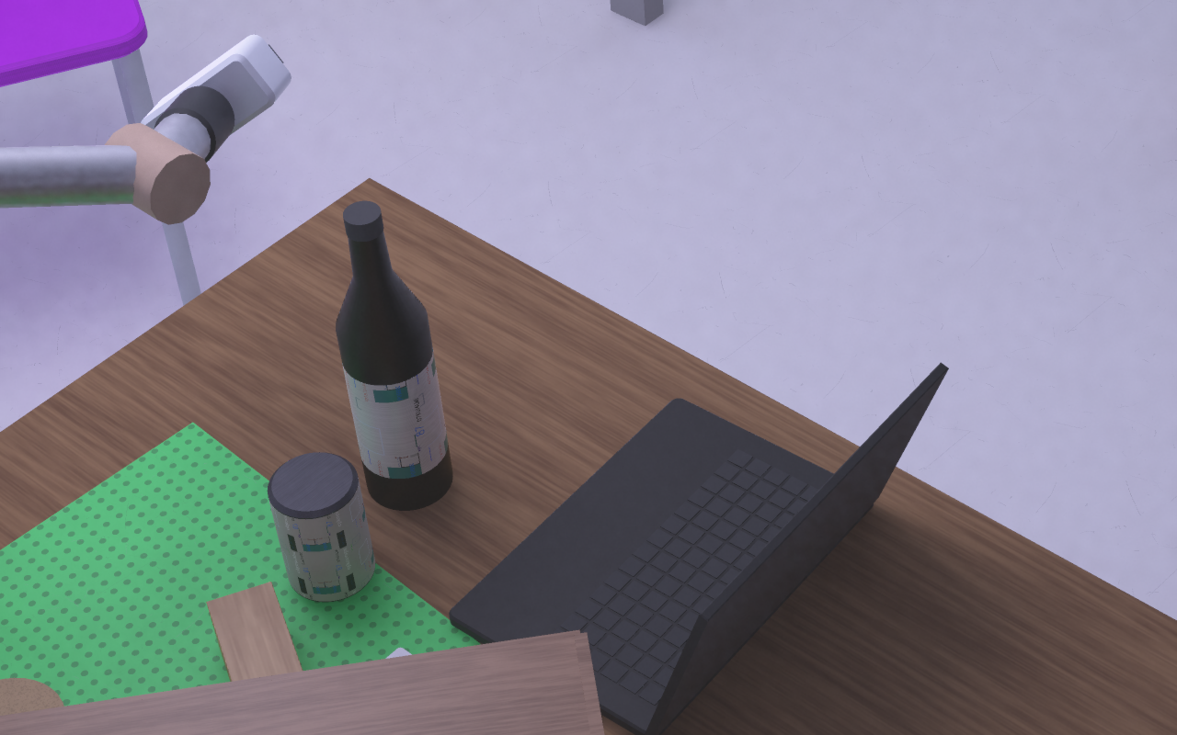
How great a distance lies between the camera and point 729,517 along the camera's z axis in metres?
1.848

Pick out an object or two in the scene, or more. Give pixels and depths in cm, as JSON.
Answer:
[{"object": "can", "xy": [322, 526], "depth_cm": 176.2}]

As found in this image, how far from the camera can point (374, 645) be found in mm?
1791

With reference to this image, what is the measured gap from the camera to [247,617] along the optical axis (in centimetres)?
174.9

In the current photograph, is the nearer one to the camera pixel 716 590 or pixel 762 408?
pixel 716 590

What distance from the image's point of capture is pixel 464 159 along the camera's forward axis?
3255 millimetres

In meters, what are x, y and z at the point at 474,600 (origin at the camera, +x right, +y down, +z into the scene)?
(-0.093, 0.191, 1.802)

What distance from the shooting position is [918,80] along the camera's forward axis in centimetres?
331.9

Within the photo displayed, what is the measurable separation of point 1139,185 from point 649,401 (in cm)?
136.7

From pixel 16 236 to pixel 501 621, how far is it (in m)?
1.652

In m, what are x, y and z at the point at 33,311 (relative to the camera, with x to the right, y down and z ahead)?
(-0.774, -0.078, 3.070)

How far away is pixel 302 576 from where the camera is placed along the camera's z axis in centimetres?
180.7

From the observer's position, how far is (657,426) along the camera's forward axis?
193.5 cm

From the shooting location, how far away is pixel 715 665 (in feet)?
5.609

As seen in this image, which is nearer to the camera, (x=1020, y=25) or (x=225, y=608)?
(x=225, y=608)

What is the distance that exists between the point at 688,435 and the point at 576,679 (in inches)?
19.17

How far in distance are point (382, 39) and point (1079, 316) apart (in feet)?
4.022

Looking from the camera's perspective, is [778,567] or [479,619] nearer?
[778,567]
